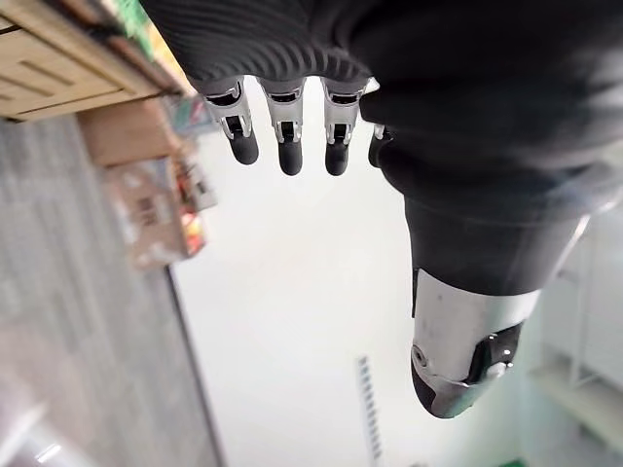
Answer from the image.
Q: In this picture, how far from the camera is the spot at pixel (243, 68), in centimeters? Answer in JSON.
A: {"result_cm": 9.5}
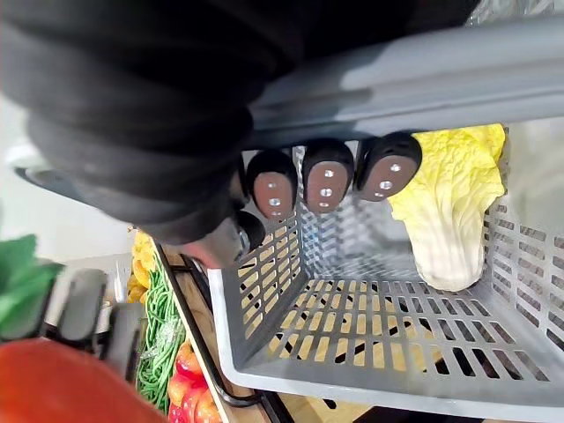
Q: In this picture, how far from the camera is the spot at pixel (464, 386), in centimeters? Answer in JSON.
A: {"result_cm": 18.6}
